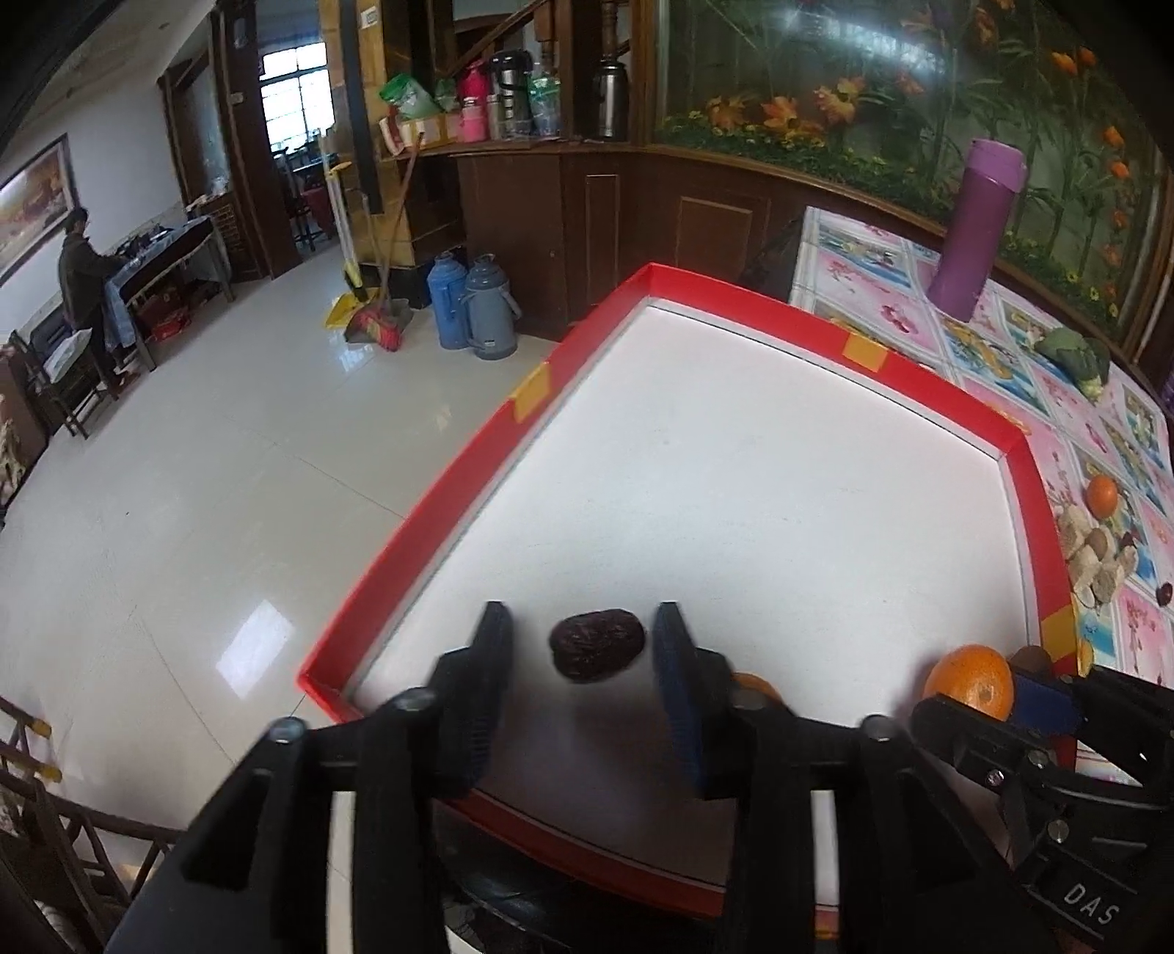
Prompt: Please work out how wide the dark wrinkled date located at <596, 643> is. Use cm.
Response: 2.6

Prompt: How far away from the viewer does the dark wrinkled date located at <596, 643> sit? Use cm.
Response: 11.6

